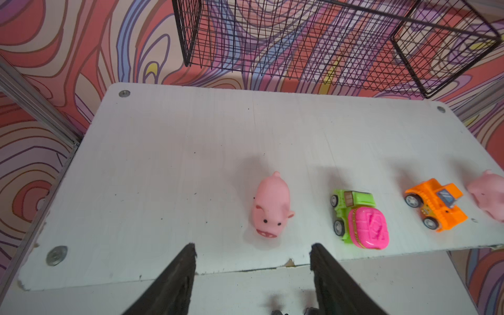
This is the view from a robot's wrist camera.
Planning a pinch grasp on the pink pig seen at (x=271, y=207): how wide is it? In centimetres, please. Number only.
3.3
